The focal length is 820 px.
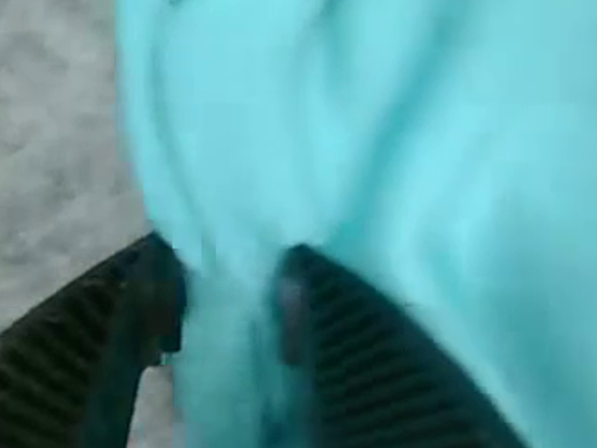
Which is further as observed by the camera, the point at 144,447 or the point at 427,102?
the point at 144,447

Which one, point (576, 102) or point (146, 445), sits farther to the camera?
point (146, 445)

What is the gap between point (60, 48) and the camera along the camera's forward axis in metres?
0.098

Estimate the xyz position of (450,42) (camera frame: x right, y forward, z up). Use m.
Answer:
(0.019, 0.106, 0.023)

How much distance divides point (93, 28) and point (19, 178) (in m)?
0.024

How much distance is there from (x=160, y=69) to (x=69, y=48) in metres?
0.012

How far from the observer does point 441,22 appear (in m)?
0.105

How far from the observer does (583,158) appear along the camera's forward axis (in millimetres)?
115

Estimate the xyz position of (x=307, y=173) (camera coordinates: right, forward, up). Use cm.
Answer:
(0.1, 11.3, 0.7)

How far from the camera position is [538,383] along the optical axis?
13.2 cm

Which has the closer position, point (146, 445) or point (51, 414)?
point (51, 414)

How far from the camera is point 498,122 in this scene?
11.2cm

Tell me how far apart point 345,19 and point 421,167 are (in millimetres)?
23

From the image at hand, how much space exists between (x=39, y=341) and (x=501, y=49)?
0.069 metres

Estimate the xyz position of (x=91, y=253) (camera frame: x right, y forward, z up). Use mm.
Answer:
(-29, 113, -4)

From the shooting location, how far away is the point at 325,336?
0.346 feet

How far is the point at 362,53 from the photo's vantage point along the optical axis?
106 mm

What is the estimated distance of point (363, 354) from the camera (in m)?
0.103

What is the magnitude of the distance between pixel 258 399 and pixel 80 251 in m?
0.036

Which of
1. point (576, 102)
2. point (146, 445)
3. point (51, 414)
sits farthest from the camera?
point (146, 445)

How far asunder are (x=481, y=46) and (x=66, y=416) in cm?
6.8

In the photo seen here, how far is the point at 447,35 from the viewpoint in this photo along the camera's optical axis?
0.106m

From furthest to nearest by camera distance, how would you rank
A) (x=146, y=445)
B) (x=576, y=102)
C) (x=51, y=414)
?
(x=146, y=445) > (x=576, y=102) > (x=51, y=414)
